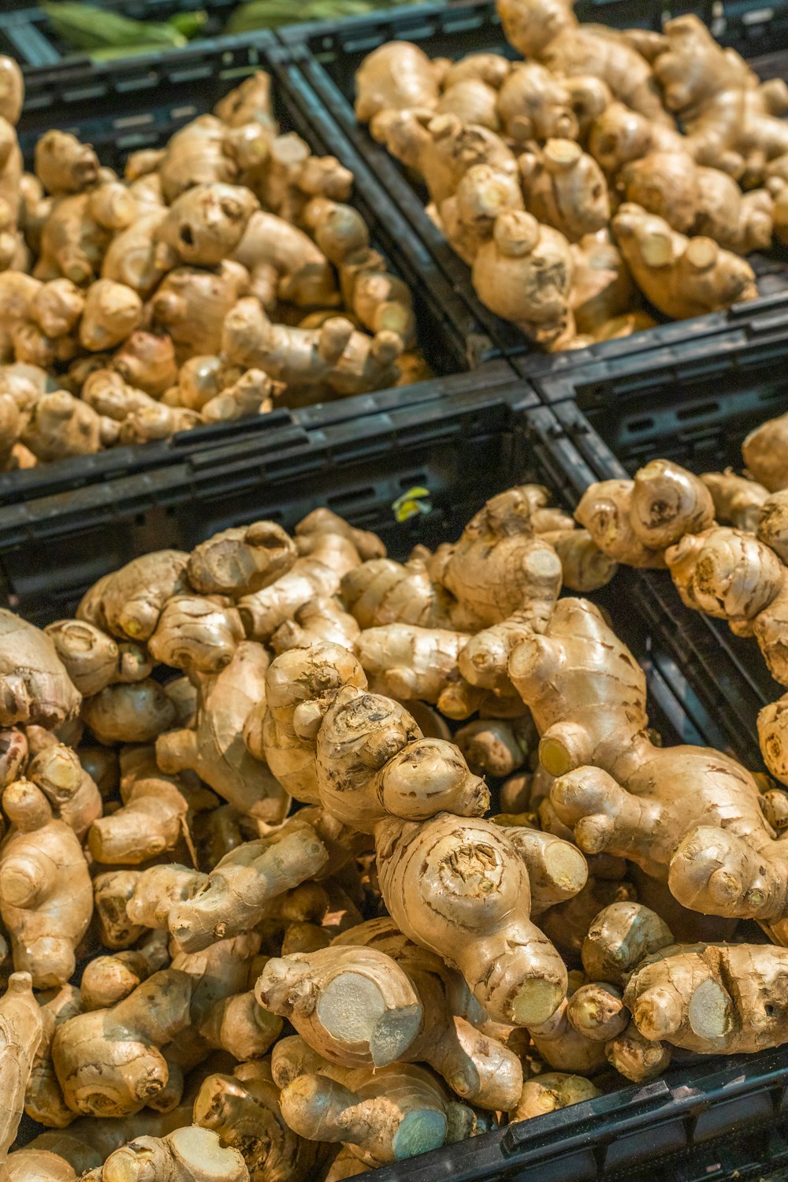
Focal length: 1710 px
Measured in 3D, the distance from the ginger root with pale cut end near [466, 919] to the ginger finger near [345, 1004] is 4.9 centimetres.
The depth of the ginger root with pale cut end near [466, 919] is 57.1 centimetres.
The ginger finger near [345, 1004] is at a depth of 56.7 centimetres.
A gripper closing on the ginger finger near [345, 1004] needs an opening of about 3.9 centimetres.
